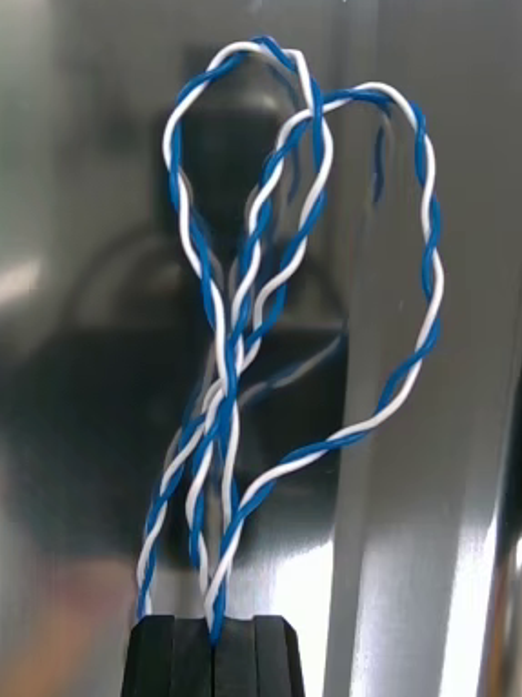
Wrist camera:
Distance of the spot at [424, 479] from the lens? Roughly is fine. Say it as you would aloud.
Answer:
One hundred twenty-three millimetres.
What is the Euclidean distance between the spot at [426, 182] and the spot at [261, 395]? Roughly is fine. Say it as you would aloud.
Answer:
Forty-two millimetres.
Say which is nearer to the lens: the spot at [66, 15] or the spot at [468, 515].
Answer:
The spot at [66, 15].
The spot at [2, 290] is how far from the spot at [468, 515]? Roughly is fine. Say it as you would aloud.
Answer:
Eighty-five millimetres.
